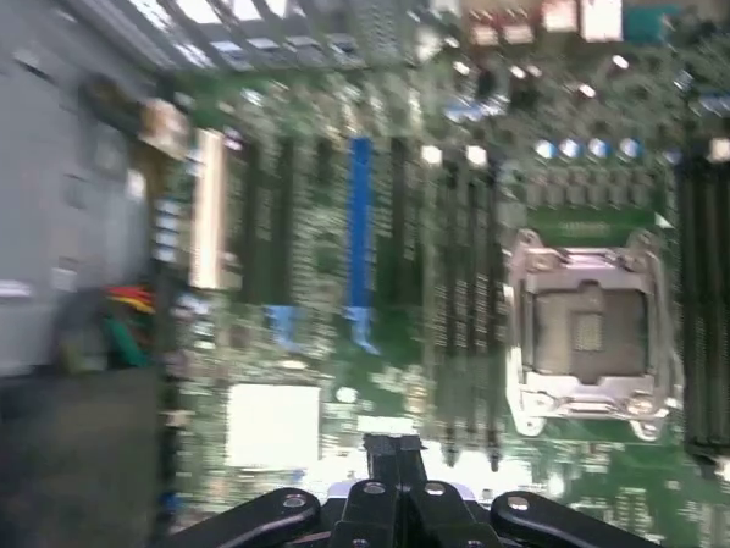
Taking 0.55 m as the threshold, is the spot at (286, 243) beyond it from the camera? No
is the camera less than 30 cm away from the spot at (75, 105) Yes
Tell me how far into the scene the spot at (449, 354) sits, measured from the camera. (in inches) The camera is separated from the spot at (449, 354) by 10 in.
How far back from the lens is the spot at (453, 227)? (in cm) The spot at (453, 227) sits 25 cm from the camera.
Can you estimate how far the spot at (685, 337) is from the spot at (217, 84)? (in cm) The distance of the spot at (217, 84) from the spot at (685, 337) is about 28 cm.
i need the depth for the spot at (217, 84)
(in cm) The z-distance from the camera to the spot at (217, 84) is 28 cm.
